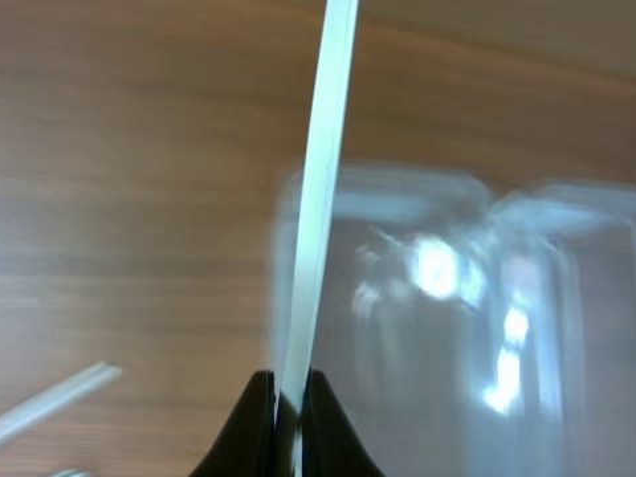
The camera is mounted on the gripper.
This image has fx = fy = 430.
Input: Need the farther of the spot at (210, 100) and the spot at (590, 25) from the camera.
A: the spot at (210, 100) B: the spot at (590, 25)
Output: B
Input: From the camera, how far is the spot at (566, 72)?
A: 10 inches B: 3 inches C: 6 inches D: 17 inches
Output: D
Input: From the spot at (566, 72), how far is the spot at (590, 25)?
A: 2 inches B: 1 inch
Output: A
